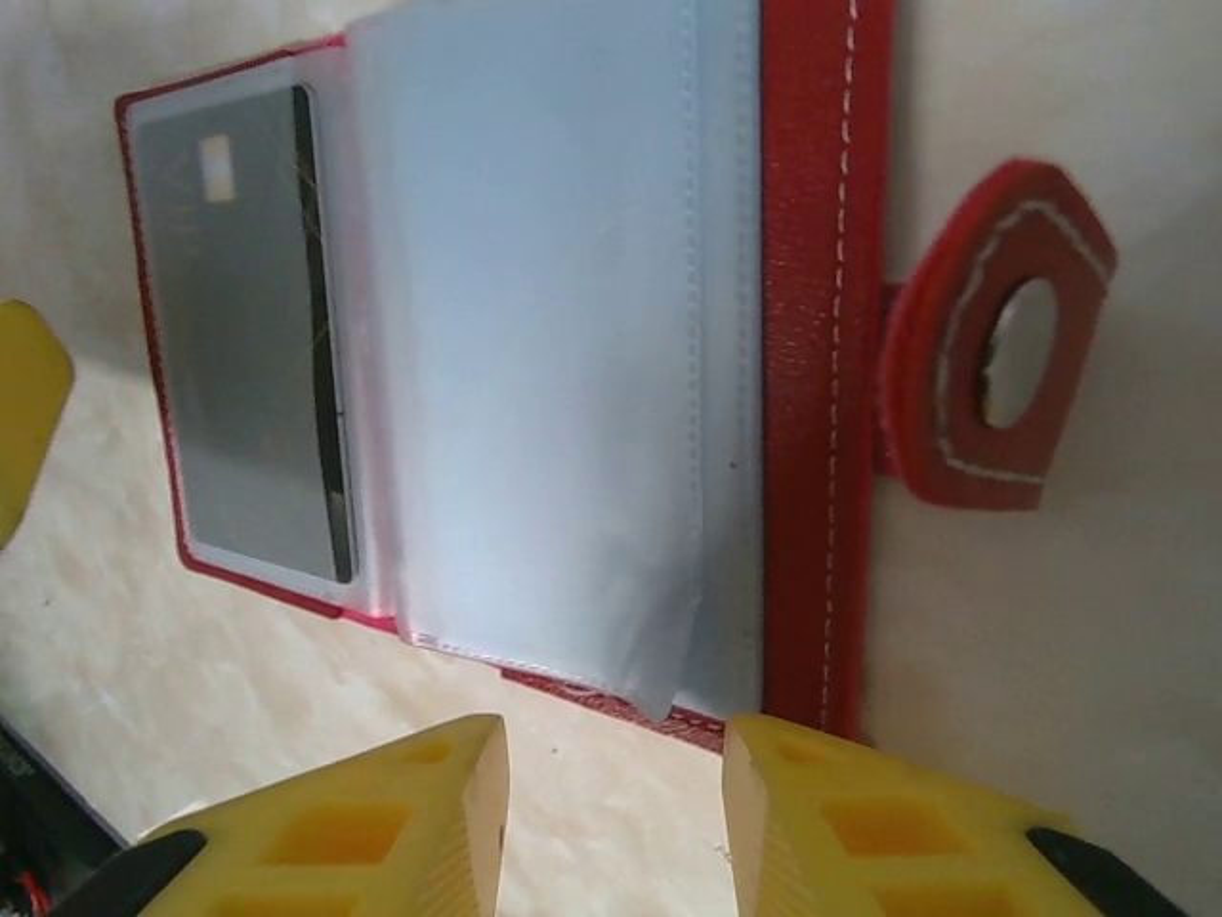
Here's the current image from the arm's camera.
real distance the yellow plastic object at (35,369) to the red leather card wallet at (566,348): 8.8cm
